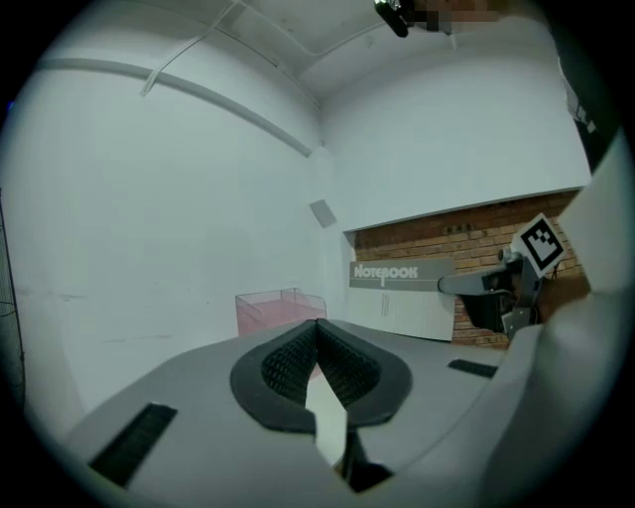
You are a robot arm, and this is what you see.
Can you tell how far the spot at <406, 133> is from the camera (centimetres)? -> around 79.6 centimetres
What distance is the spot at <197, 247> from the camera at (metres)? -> around 0.499 metres
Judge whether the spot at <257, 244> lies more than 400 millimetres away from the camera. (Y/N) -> Y
